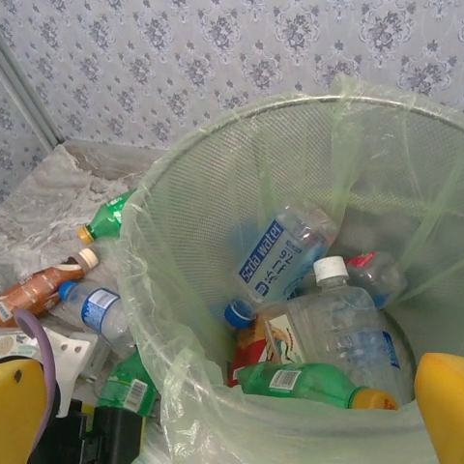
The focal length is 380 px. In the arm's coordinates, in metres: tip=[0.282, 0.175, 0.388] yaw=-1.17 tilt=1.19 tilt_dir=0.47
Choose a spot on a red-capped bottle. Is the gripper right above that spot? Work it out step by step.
Red-capped bottle: pixel (369, 274)
Going straight down, the gripper lands at: (268, 454)
Offset right in the picture ≈ 0.101 m
Offset up in the picture ≈ 0.186 m
Picture right, in the arm's axes = (cos(yaw), sin(yaw)) = (cos(-1.17), sin(-1.17)) = (0.390, -0.921)
Picture up, in the arm's axes = (-sin(yaw), cos(yaw)) = (0.921, 0.390)
Move = offset right × picture right + offset up × picture up = 0.101 × (0.390, -0.921) + 0.186 × (0.921, 0.390) = (0.211, -0.020) m
Goal = tip + move = (0.282, 0.175) + (0.211, -0.020) = (0.493, 0.155) m
Length of the move = √(0.211² + (-0.020)²) = 0.212 m
Lined up (within 0.02 m)? 0.212 ≥ 0.02, so no
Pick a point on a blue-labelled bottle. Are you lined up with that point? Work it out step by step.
Blue-labelled bottle: pixel (283, 255)
Going straight down, the gripper lands at: (268, 454)
Offset right in the picture ≈ 0.018 m
Offset up in the picture ≈ 0.194 m
Picture right, in the arm's axes = (cos(yaw), sin(yaw)) = (cos(-1.17), sin(-1.17)) = (0.390, -0.921)
Picture up, in the arm's axes = (-sin(yaw), cos(yaw)) = (0.921, 0.390)
Move = offset right × picture right + offset up × picture up = 0.018 × (0.390, -0.921) + 0.194 × (0.921, 0.390) = (0.186, 0.059) m
Goal = tip + move = (0.282, 0.175) + (0.186, 0.059) = (0.468, 0.234) m
Length of the move = √(0.186² + 0.059²) = 0.195 m
Lined up (within 0.02 m)? 0.195 ≥ 0.02, so no
